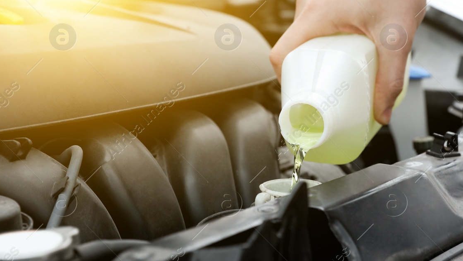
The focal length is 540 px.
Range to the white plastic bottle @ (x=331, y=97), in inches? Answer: Roughly 17.0 in.
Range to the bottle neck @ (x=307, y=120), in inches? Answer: Roughly 18.8 in.
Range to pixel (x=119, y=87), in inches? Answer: Roughly 17.0 in.
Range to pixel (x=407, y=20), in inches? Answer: Roughly 20.3 in.
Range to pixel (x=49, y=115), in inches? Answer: Roughly 15.5 in.
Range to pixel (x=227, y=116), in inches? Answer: Roughly 21.6 in.
